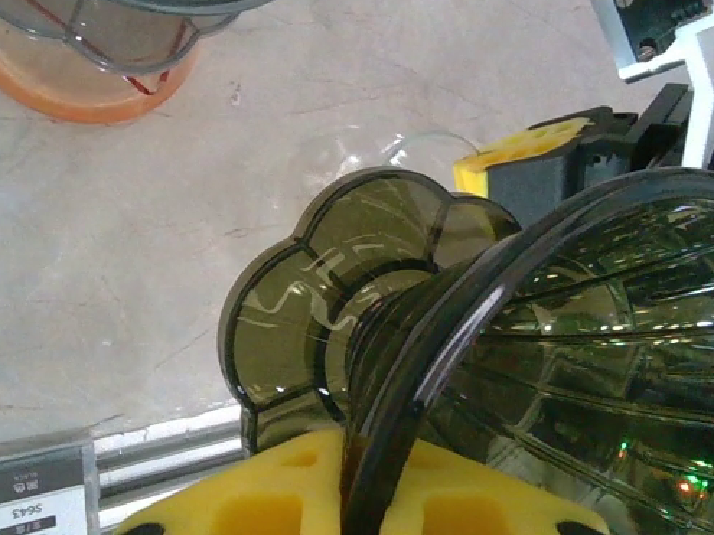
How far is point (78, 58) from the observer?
256 mm

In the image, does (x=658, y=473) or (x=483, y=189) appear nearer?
(x=658, y=473)

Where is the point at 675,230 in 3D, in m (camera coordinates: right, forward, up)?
(0.063, 0.112, 0.007)

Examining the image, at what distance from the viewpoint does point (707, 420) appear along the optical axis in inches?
5.09

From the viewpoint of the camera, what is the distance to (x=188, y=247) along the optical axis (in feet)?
0.942

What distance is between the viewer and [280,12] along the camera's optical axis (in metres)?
0.307

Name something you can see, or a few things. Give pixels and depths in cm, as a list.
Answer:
- smoky brown plastic dripper (622,362): 13.9 cm

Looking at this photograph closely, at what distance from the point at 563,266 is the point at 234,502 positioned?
3.84 inches

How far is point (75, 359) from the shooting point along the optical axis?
0.861 feet

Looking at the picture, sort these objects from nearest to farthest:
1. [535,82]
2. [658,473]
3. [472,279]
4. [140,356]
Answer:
1. [472,279]
2. [658,473]
3. [140,356]
4. [535,82]

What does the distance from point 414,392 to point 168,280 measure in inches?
9.44

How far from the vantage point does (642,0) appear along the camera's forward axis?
0.171 metres

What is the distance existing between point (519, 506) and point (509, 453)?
84 mm

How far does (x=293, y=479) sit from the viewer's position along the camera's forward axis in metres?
0.074

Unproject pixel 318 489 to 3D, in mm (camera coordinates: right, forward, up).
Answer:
(-5, 72, -28)

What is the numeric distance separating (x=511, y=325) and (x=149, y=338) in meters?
0.194

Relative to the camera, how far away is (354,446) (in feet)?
0.233

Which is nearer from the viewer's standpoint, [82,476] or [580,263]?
[580,263]
